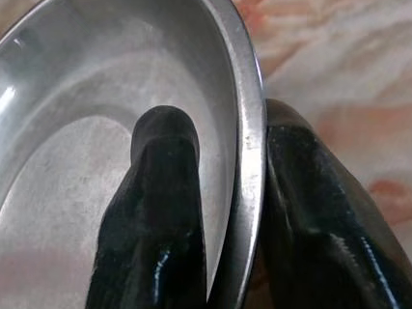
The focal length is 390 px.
The estimated depth of the plate @ <67, 203> from the camera is 0.159 meters.
The estimated depth of the spot at <242, 273> from the camera is 0.066 meters.
The estimated depth of the spot at <347, 128> from the camera is 0.130 meters.
The estimated depth of the spot at <114, 78> from the camera is 0.170 meters.
The estimated depth of the spot at <247, 263> from the camera is 0.067 meters.
The estimated depth of the spot at <356, 100> from the camera is 0.135 meters.
